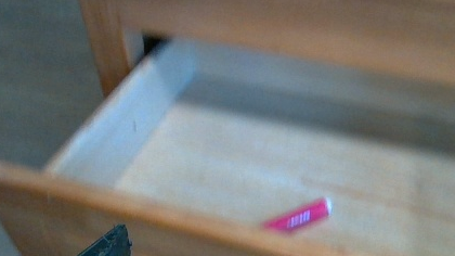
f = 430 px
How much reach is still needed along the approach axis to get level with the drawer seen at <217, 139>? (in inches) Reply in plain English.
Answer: To be level with the drawer seen at <217, 139>, the gripper must still advance 12.0 inches.
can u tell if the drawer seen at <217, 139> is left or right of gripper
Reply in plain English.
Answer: For alignment with the drawer seen at <217, 139>, the direction of travel is left.
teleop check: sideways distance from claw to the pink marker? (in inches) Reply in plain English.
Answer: The lateral shift required before the jaws line up with the pink marker is 1.3 inches to the right.
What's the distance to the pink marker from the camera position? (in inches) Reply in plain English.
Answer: The distance between the lens and the pink marker is 14.4 inches.
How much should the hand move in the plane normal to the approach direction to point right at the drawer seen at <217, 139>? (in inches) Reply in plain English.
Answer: To line the gripper up with the drawer seen at <217, 139> in its own frame, it should move 2.3 inches to the left and 5.9 inches down.
